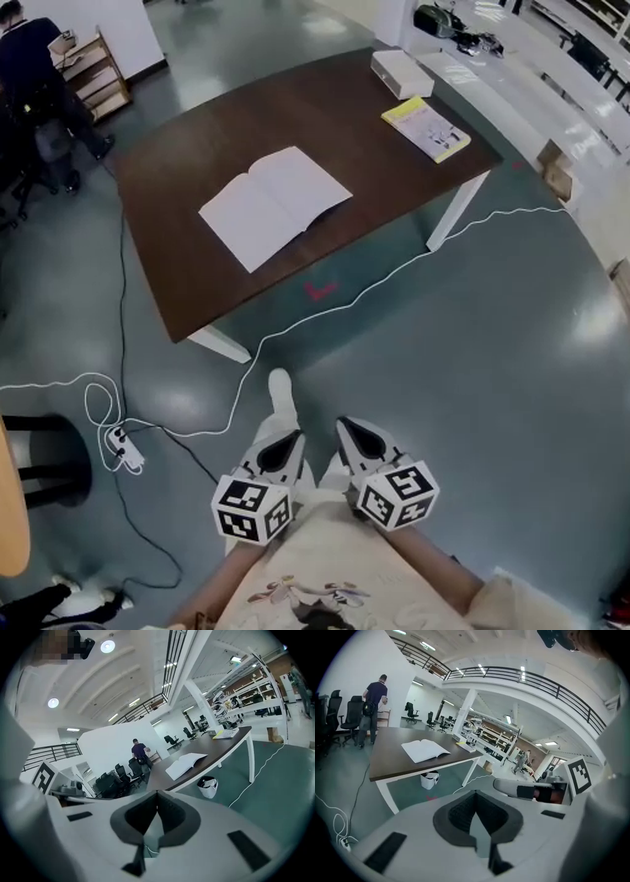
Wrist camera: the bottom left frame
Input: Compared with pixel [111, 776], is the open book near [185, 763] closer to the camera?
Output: yes
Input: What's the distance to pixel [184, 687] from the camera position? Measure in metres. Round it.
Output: 2.42 m
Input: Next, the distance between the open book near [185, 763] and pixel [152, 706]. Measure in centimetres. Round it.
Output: 505 cm
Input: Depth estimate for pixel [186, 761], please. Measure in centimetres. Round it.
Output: 70 cm
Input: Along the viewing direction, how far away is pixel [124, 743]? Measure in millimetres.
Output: 3037 mm
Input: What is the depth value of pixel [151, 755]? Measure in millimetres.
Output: 3131 mm
